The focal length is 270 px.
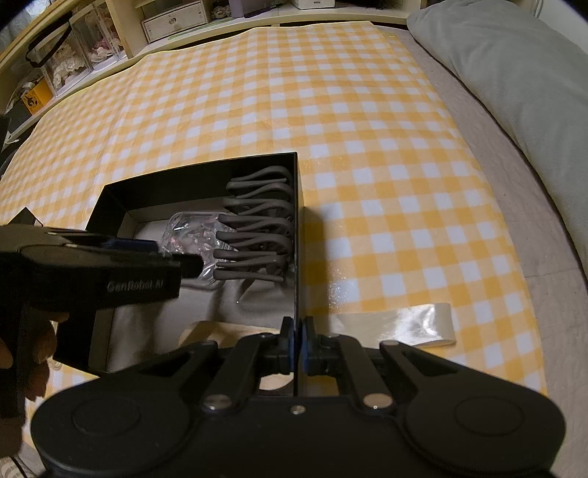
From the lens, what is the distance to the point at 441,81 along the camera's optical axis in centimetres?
33.9

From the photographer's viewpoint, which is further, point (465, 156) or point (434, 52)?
point (434, 52)

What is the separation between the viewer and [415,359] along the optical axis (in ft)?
0.256

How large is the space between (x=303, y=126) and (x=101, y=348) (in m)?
0.322

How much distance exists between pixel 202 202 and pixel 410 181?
208 millimetres

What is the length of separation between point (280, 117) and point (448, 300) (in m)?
0.277

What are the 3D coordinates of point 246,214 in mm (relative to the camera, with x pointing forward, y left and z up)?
(207, 41, 31)

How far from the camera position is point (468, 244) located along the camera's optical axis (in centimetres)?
22.4

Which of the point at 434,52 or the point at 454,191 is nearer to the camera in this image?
the point at 454,191

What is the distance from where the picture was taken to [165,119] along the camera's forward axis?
0.343m

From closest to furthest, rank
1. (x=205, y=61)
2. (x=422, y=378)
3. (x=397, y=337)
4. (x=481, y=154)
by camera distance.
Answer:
(x=422, y=378), (x=397, y=337), (x=481, y=154), (x=205, y=61)

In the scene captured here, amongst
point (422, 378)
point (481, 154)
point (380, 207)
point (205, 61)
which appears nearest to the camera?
point (422, 378)

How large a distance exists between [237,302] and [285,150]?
0.172 m

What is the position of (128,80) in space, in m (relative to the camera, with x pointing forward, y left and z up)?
(0.409, 0.364, 0.372)

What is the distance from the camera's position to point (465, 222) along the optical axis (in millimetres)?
234

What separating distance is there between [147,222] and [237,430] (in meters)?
0.277

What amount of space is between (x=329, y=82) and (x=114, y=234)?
1.115 feet

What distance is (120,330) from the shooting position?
0.213 meters

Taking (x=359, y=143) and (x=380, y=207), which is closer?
(x=380, y=207)

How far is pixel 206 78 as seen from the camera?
37.4cm

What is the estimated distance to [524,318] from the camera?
0.604 feet

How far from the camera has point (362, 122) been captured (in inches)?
11.68

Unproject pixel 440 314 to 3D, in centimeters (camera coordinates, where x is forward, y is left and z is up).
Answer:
(18.9, -10.9, -4.6)
